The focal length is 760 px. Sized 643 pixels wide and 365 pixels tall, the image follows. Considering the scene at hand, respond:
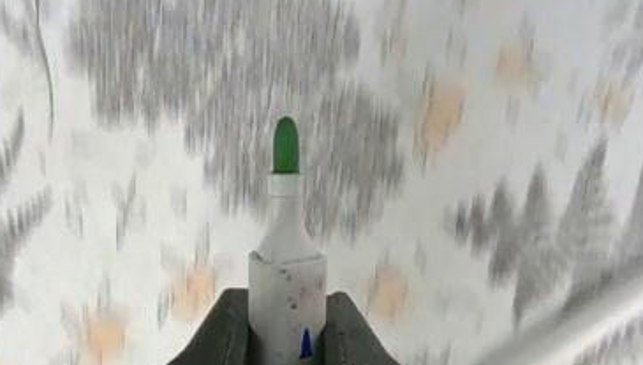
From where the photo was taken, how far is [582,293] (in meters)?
0.237

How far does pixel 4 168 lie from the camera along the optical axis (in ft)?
0.826

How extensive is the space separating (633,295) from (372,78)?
0.105 meters

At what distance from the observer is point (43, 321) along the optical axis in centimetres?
25.0

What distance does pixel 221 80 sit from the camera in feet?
0.809

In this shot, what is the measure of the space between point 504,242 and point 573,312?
3.0cm

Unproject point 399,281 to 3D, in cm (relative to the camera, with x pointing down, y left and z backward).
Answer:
(3.1, -2.4, -24.1)

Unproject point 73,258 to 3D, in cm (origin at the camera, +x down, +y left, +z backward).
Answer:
(2.5, 8.3, -24.9)

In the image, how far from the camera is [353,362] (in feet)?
0.338

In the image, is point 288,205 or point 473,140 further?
point 473,140

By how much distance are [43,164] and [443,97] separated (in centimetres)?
13.2

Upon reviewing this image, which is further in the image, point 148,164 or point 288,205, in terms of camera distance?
point 148,164

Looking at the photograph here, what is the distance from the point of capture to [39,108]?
251mm

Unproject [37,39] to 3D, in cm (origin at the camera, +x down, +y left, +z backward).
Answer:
(-4.7, 9.4, -25.2)

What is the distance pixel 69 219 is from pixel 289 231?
0.135m

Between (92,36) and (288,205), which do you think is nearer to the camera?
(288,205)

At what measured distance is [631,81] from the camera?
23.7 cm

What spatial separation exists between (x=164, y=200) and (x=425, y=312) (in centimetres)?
9.1

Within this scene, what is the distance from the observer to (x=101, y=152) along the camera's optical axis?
0.818 ft

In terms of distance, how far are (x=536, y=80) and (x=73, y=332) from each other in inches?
6.69

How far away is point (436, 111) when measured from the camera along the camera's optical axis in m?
0.241
